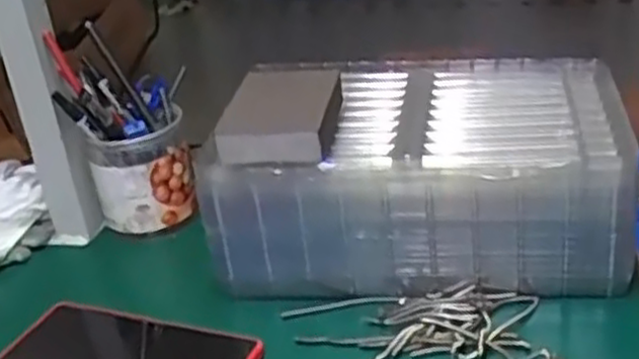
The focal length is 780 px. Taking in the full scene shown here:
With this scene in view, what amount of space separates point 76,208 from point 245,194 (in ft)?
0.615

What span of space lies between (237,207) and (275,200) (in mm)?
27

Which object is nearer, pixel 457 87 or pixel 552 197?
pixel 552 197

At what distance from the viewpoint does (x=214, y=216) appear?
0.512m

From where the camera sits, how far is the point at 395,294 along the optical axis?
526mm

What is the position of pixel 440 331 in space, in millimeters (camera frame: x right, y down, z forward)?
(75, 95, 487)

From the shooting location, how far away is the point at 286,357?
22.64 inches

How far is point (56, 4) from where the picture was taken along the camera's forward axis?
2139 millimetres

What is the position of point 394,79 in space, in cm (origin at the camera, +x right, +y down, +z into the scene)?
(5.7, -7.6, 59.4)

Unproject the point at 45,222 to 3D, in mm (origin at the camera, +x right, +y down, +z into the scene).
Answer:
(-221, 35, 643)

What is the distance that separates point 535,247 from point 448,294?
67mm

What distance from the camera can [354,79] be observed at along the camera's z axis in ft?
1.958

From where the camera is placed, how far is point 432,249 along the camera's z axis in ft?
1.645

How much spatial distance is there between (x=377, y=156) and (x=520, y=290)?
131 mm

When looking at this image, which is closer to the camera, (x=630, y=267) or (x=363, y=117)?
(x=630, y=267)

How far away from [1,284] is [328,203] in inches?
11.23

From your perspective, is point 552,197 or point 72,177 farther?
point 72,177

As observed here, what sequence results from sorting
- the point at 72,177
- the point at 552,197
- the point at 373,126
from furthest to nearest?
the point at 72,177 → the point at 373,126 → the point at 552,197

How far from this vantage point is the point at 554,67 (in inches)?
22.80

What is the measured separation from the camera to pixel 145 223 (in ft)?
2.043

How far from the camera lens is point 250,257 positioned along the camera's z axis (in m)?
0.527

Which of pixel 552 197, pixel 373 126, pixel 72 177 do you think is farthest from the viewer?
pixel 72 177

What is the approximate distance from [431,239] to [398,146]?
63mm
